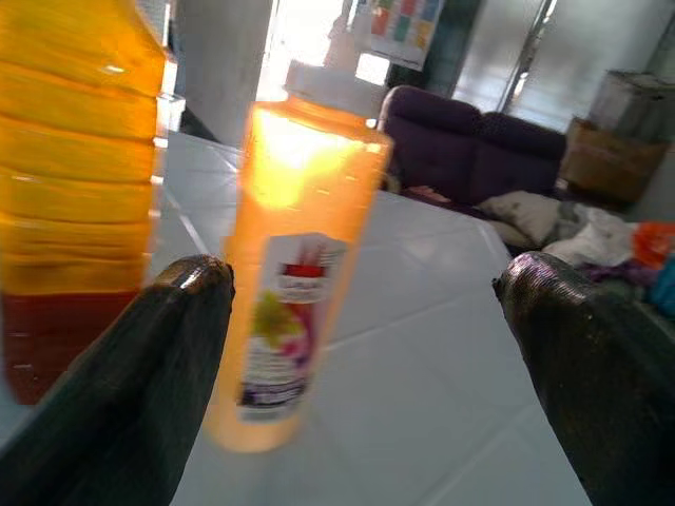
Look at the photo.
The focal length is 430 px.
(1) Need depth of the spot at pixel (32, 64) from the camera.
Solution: approximately 12.3 centimeters
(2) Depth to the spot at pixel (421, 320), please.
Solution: approximately 33.9 centimeters
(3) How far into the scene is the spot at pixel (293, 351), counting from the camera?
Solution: approximately 17.6 centimeters
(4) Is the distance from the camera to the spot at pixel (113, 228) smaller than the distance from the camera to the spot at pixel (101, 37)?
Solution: no
